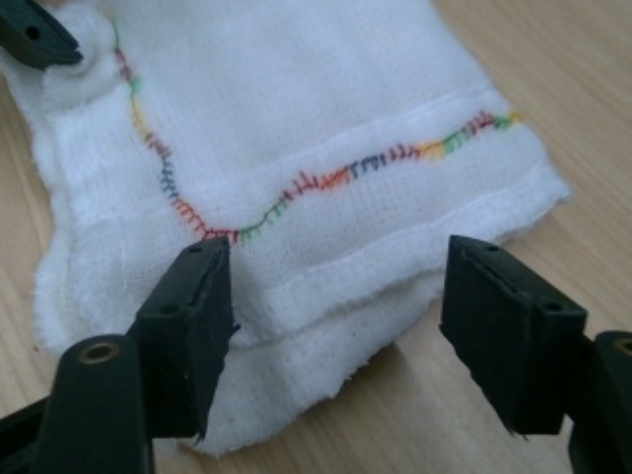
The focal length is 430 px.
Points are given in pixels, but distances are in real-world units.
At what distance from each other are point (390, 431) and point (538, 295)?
0.201ft

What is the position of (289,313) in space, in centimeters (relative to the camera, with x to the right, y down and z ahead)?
(-0.6, 1.7, 9.5)

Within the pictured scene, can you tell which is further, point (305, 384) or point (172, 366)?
point (305, 384)

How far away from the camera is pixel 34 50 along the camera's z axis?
11.8 cm

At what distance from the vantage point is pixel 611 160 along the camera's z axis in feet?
0.538

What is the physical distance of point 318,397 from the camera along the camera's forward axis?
106 millimetres

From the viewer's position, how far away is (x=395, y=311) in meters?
0.114

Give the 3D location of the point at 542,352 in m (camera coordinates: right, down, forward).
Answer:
(0.035, 0.018, 0.067)

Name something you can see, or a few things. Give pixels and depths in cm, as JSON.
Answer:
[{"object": "cloth", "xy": [309, 109], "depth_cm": 12.0}]

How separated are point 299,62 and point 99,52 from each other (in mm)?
61

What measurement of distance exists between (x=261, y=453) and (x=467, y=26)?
18.2 centimetres

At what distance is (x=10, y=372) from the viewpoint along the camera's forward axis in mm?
104

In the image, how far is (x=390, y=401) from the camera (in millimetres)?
115

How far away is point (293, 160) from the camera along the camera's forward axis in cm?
11.5

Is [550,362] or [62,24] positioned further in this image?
[62,24]

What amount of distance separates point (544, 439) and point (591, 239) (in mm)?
69

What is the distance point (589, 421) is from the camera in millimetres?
63
